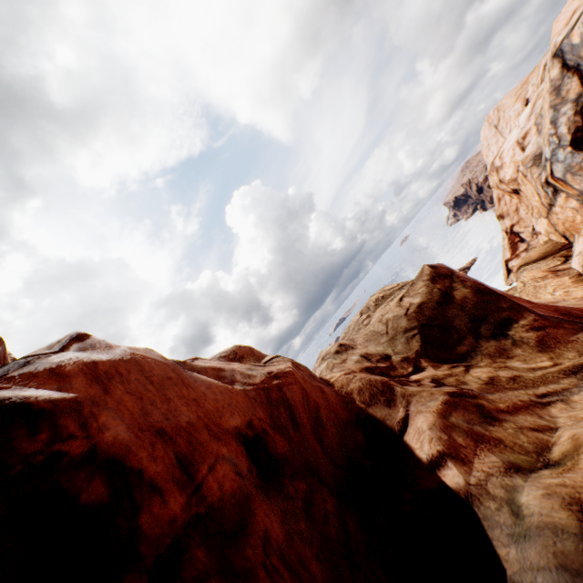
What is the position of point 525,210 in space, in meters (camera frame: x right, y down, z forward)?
(48.72, -16.81, 60.78)

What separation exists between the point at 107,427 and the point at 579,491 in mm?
5198

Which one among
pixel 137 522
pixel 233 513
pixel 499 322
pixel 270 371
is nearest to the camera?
pixel 137 522

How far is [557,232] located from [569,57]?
46.1 feet

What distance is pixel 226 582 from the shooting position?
2664 mm

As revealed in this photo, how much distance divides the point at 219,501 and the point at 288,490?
152cm

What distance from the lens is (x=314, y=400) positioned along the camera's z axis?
21.7ft

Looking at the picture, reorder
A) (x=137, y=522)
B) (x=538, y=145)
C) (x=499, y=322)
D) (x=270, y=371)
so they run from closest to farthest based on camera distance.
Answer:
(x=137, y=522) < (x=270, y=371) < (x=499, y=322) < (x=538, y=145)

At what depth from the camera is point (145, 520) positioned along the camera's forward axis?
9.09 feet

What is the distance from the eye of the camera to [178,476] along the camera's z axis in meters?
3.34

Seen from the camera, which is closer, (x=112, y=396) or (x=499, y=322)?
(x=112, y=396)

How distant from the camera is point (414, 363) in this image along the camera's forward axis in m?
9.25

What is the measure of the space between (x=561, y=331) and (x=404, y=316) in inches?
168

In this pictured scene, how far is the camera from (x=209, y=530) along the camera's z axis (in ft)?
10.2

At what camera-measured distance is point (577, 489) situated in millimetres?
3271

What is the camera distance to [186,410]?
427 cm

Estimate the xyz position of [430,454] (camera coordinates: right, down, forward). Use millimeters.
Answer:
(2269, 2656, 4762)

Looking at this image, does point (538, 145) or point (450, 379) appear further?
point (538, 145)

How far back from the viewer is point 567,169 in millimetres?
19141

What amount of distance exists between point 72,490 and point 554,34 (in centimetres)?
3101

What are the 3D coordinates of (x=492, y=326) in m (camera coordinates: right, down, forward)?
(5.92, 1.03, 8.59)

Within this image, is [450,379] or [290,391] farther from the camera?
[450,379]

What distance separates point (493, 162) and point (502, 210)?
148 ft
